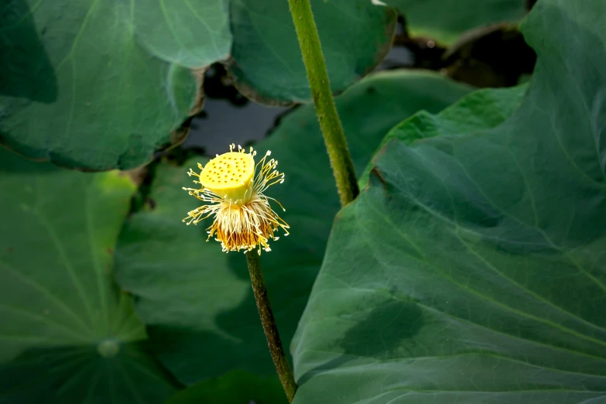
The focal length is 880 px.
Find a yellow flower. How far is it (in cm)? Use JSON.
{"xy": [237, 200], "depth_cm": 50.8}
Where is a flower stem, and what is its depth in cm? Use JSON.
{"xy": [269, 326], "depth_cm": 55.4}
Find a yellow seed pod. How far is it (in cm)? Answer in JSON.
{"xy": [230, 176], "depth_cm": 50.2}
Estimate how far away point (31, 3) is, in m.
0.69
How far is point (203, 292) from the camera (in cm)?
80.5
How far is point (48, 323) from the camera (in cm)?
80.2
